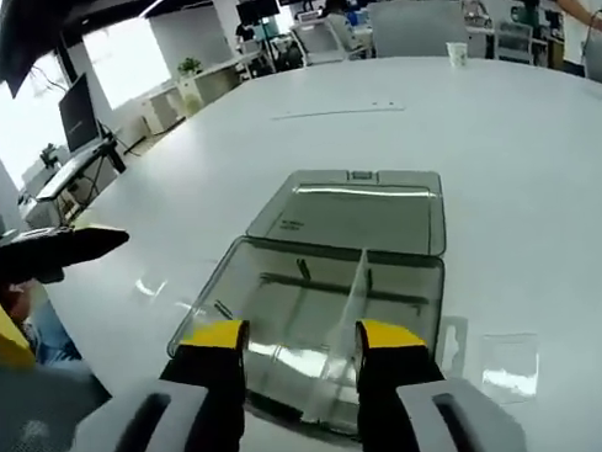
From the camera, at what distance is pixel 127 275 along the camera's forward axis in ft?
0.952

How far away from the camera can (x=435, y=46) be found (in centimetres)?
82.2

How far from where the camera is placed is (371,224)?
0.704 ft

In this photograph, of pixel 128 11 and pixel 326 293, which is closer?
pixel 326 293

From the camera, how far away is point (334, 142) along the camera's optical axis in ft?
1.300

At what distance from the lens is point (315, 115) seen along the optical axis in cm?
50.8

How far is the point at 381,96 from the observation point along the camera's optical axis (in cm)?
50.6

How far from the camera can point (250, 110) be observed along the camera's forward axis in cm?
67.5

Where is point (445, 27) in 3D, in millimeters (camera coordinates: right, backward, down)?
(644, -743, -841)

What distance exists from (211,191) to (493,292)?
1.266 ft

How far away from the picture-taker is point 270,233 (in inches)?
9.00

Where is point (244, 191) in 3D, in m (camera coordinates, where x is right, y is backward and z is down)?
(-0.080, -0.360, -0.049)

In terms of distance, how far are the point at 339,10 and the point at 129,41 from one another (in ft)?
13.824

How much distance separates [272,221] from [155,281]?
0.547 ft

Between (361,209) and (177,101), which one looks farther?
(177,101)

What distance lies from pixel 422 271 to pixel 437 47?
1.167 meters

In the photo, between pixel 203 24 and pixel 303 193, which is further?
pixel 203 24
